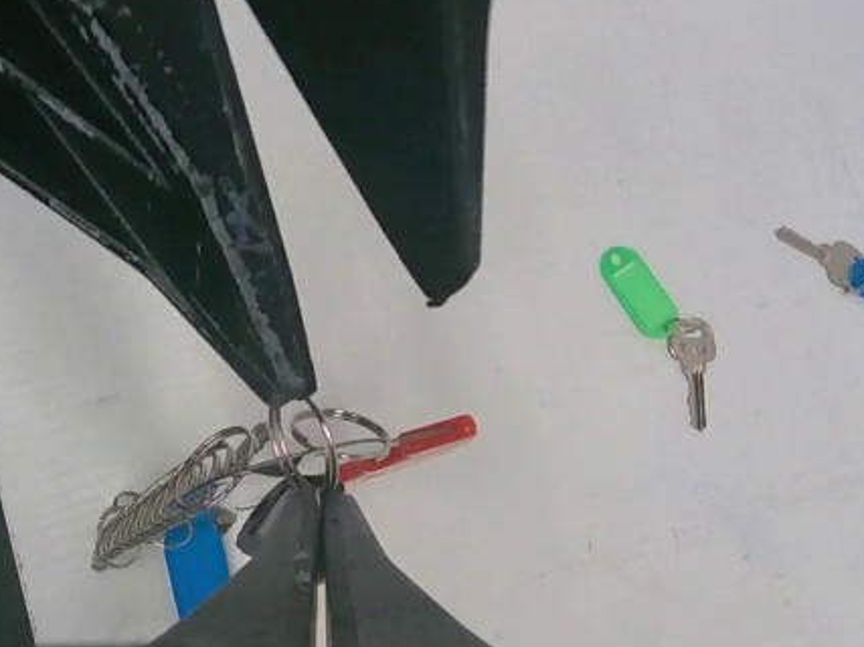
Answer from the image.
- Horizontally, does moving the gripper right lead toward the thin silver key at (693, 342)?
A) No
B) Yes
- B)
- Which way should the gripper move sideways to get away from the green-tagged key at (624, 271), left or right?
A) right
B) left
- B)
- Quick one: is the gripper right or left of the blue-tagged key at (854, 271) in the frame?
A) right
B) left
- B)
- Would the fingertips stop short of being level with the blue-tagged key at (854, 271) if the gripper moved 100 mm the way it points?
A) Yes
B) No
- A)
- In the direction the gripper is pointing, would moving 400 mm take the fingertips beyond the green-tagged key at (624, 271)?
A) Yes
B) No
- A)
